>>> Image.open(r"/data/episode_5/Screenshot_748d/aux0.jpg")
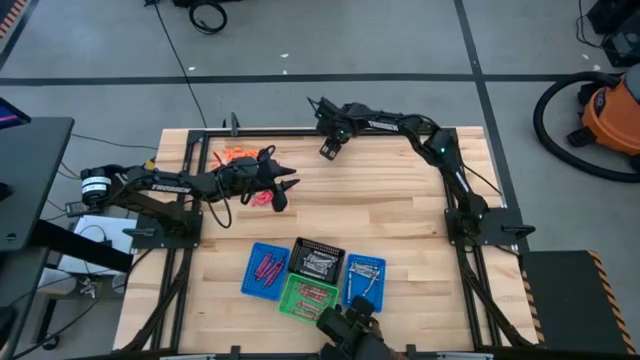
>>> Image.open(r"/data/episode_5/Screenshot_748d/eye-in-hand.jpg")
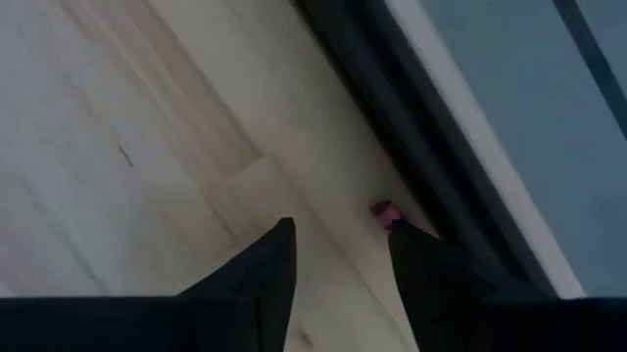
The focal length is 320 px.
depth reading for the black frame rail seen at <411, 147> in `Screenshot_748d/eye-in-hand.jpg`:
10.7 cm
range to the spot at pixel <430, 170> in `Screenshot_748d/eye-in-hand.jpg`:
10.7 cm
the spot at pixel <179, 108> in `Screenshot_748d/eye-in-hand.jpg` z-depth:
11.1 cm
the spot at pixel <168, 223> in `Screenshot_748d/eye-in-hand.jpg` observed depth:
11.2 cm
